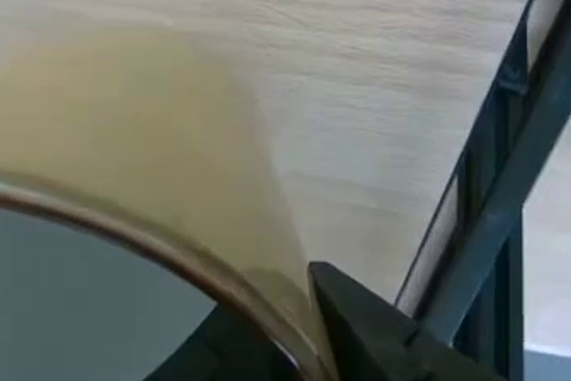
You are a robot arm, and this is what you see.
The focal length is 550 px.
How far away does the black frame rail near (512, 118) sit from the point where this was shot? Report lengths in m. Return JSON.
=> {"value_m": 0.145}
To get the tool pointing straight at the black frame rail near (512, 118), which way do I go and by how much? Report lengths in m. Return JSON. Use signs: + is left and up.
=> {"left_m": -0.064, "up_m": 0.022}
